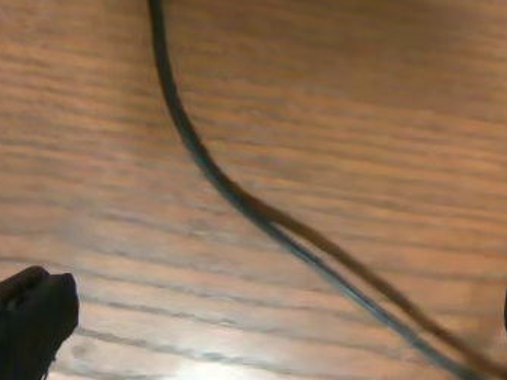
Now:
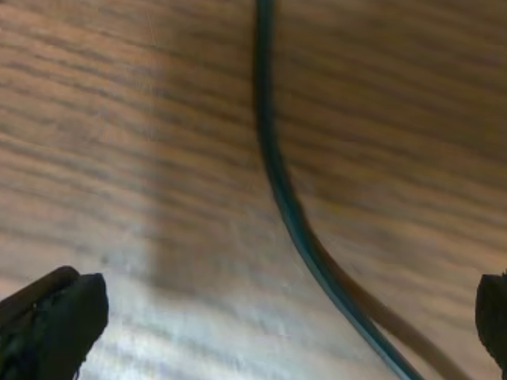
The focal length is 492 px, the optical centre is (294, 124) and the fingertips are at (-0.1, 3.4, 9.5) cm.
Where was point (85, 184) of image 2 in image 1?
[48, 157]
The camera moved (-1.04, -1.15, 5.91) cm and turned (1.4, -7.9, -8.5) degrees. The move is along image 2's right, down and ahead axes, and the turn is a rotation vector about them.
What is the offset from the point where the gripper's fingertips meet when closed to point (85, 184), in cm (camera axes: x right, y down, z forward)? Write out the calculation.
Same point in image 1: (48, 157)
Lens distortion: small
With the camera's turn undone = (48, 157) rotated by (-1.4, 7.9, 8.5) degrees = (125, 137)
Shift in y = 137 - 184 = -47 px
Pixels from centre = 137 - 124 = 13 px
Depth = (focal length * move down - pixels from centre * move ahead) / shift = (492 * (-1.15) - 13 * 5.91) / (-47) = (-565.8 - 76.83) / (-47) = -642.63 / (-47) = 13.7 cm
Right of the camera = (x - centre x) * depth / focal length = (85 - 294) * 13.7 / 492 = -5.8 cm
Down from the camera = (y - centre y) * depth / focal length = (184 - 124) * 13.7 / 492 = 1.7 cm
From the fingertips = (right, down, depth) - fingertips = (-5.8, 1.7, 13.7) - (-0.1, 3.4, 9.5) = (-5.7, -1.7, 4.2) cm
Would closing now pinch that exact spot? no
